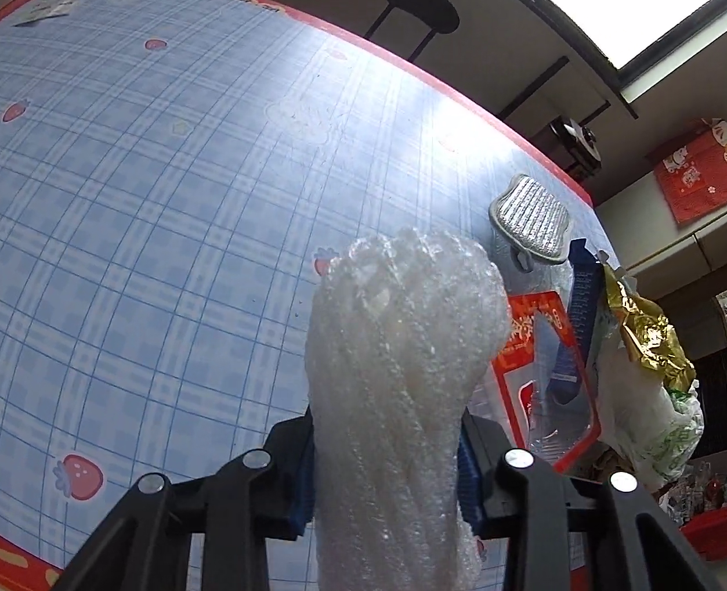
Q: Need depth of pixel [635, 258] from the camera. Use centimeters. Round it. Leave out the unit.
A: 137
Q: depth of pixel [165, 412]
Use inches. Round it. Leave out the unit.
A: 6
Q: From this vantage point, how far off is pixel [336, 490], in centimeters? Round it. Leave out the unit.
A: 8
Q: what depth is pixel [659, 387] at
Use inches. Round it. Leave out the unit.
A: 9
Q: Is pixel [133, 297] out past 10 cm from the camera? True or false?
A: true
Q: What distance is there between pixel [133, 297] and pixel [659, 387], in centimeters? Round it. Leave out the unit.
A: 40
